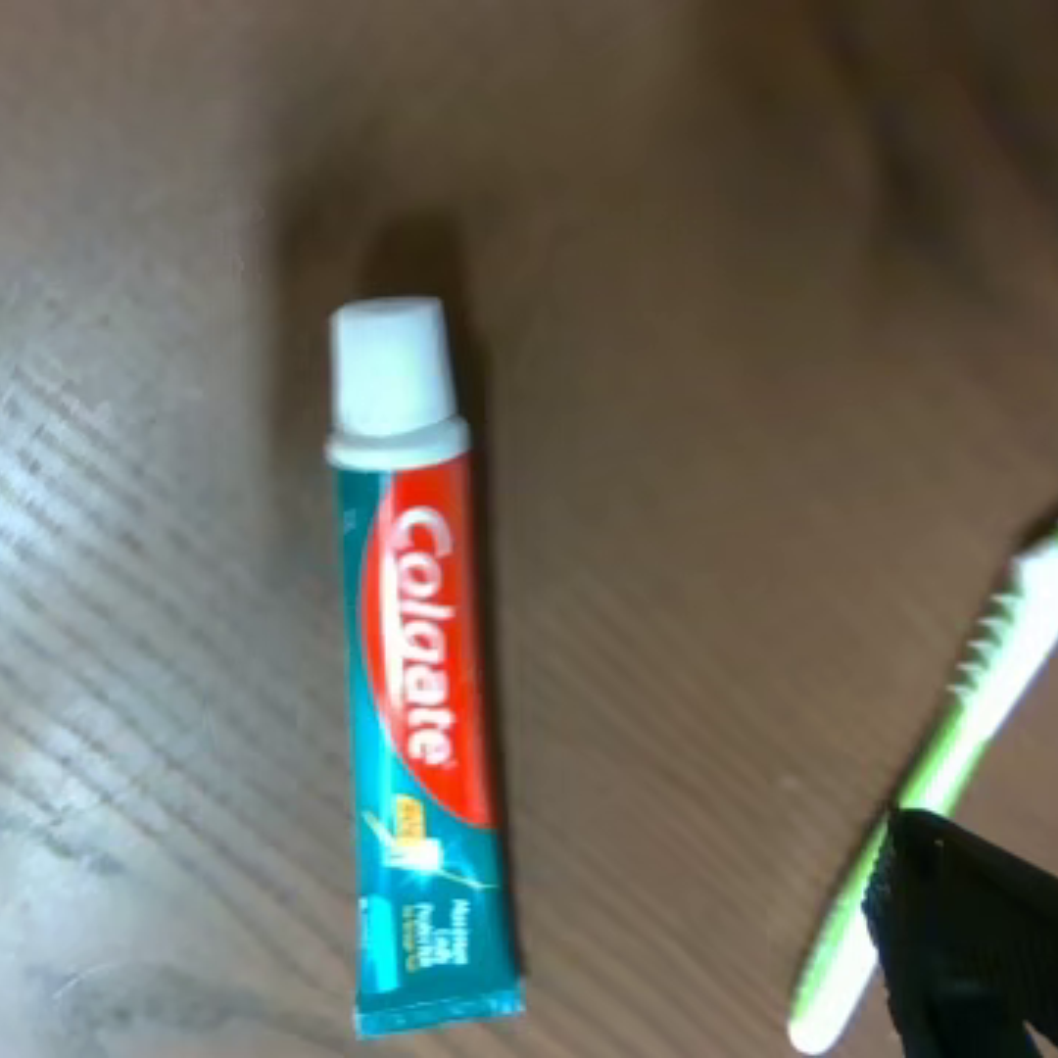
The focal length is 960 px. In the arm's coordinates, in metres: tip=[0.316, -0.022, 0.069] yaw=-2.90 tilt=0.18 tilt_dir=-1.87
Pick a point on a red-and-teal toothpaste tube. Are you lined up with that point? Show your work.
Red-and-teal toothpaste tube: at (415, 733)
Going straight down, the gripper lands at: (357, 630)
Gap right in the picture ≈ 0.010 m
Gap up in the picture ≈ -0.019 m
Picture right, in the arm's axes = (cos(yaw), sin(yaw)) = (cos(-2.90), sin(-2.90)) = (-0.971, -0.239)
Picture up, in the arm's axes = (-sin(yaw), cos(yaw)) = (0.239, -0.971)
Move = gap right × picture right + gap up × picture up = 0.010 × (-0.971, -0.239) + (-0.019) × (0.239, -0.971) = (-0.014, 0.016) m
New position = tip + move = (0.316, -0.022) + (-0.014, 0.016) = (0.302, -0.006) m
Length of the move = √((-0.014)² + 0.016²) = 0.021 m
Lined up (within 0.02 m)? 0.021 ≥ 0.02, so no
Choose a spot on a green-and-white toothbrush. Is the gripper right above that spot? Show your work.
Green-and-white toothbrush: at (1009, 662)
Going straight down, the gripper lands at: (357, 630)
Gap right in the picture ≈ 0.124 m
Gap up in the picture ≈ -0.016 m
Picture right, in the arm's axes = (cos(yaw), sin(yaw)) = (cos(-2.90), sin(-2.90)) = (-0.971, -0.239)
Picture up, in the arm's axes = (-sin(yaw), cos(yaw)) = (0.239, -0.971)
Move = gap right × picture right + gap up × picture up = 0.124 × (-0.971, -0.239) + (-0.016) × (0.239, -0.971) = (-0.124, -0.014) m
New position = tip + move = (0.316, -0.022) + (-0.124, -0.014) = (0.192, -0.036) m
Length of the move = √((-0.124)² + (-0.014)²) = 0.125 m
Lined up (within 0.02 m)? 0.125 ≥ 0.02, so no
